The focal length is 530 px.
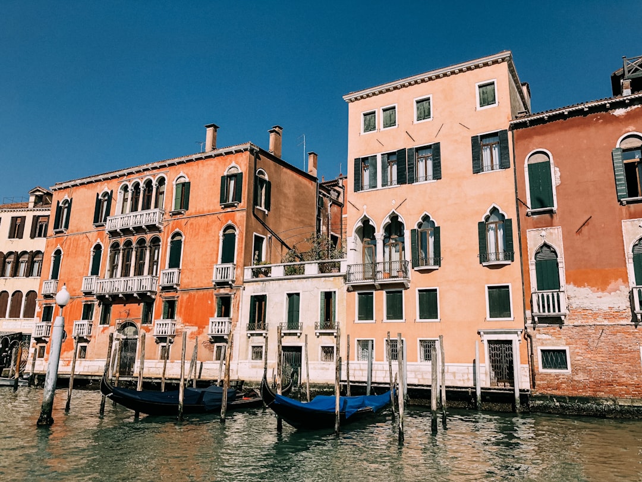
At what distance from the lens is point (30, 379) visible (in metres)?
25.7

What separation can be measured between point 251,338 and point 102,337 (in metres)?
8.21

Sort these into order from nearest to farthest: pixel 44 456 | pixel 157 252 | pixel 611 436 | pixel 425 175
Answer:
pixel 44 456 < pixel 611 436 < pixel 425 175 < pixel 157 252

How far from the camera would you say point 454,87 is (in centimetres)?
1981

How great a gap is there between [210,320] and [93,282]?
754 centimetres

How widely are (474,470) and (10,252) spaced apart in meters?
31.1

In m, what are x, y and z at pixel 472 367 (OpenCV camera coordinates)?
(4.97, 4.15, 17.52)

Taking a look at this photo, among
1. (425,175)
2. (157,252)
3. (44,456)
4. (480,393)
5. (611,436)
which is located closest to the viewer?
(44,456)

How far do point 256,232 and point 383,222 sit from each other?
19.1 ft

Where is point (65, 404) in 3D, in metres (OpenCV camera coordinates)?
(-8.87, 5.68, 18.48)

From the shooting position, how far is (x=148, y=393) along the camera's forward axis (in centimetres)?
1600

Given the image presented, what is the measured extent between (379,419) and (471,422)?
9.25ft

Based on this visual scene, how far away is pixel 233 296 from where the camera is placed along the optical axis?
22.1m

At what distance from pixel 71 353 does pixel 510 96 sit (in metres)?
22.3

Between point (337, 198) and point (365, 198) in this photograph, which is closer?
point (365, 198)

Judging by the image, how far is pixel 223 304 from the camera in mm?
22422

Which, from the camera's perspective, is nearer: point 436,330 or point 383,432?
point 383,432

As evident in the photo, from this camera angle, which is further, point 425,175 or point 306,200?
point 306,200

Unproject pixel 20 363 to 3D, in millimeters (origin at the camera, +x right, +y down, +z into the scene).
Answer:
(-15292, 6217, 27141)

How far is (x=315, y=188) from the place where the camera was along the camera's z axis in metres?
27.2

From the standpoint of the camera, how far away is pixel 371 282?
770 inches

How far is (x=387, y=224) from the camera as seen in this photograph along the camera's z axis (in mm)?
20391

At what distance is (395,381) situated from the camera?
58.4 ft
